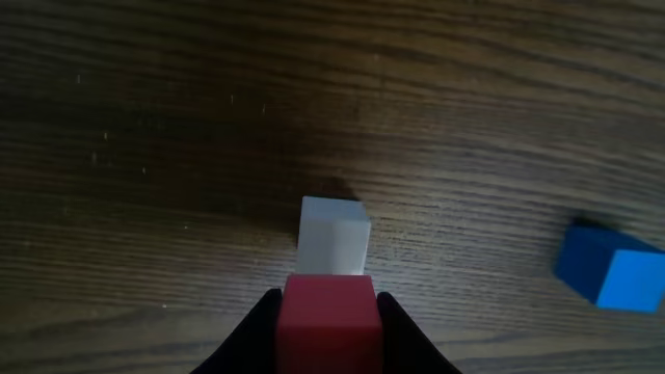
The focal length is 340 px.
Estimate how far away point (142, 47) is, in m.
0.129
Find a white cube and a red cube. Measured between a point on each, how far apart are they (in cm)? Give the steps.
White cube: at (335, 238), depth ~ 12.3 cm
Red cube: at (329, 332), depth ~ 8.1 cm
Difference across the image ~ 1.7 cm
Depth difference = 12.3 - 8.1 = 4.2 cm
Total distance = sqrt(difference across the image**2 + depth difference**2) = sqrt(1.7**2 + 4.2**2) = 4.5 cm
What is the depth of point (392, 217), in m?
0.150
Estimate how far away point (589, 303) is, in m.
0.166
